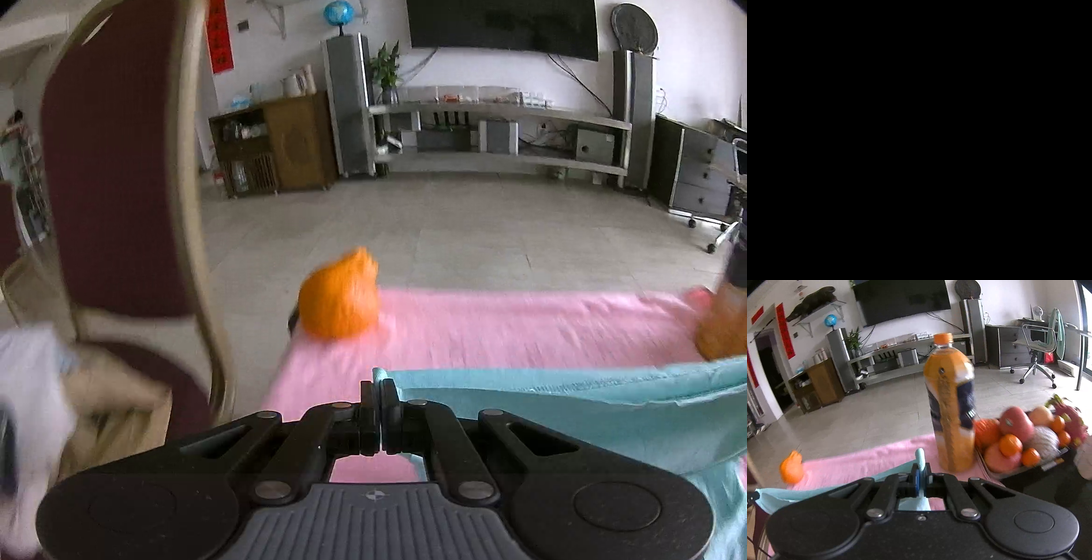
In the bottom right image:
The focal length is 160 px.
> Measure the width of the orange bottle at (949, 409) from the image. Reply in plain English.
The estimated width of the orange bottle at (949, 409) is 7.5 centimetres.
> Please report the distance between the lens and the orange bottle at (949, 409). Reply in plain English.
Measured from the camera, the orange bottle at (949, 409) is 24.6 centimetres away.
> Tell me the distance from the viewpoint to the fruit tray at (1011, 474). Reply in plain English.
From the lens, the fruit tray at (1011, 474) is about 27.7 centimetres away.
